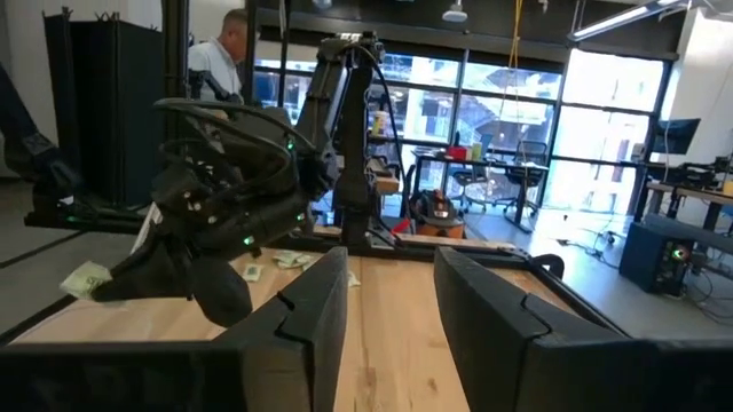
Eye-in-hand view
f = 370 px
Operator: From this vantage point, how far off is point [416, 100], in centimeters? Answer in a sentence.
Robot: The estimated depth of point [416, 100] from the camera is 434 centimetres.
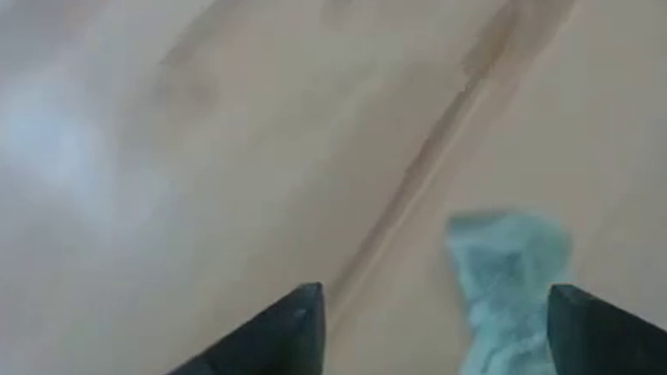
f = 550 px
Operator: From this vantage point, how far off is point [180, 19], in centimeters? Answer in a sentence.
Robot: The estimated depth of point [180, 19] from the camera is 24 centimetres.
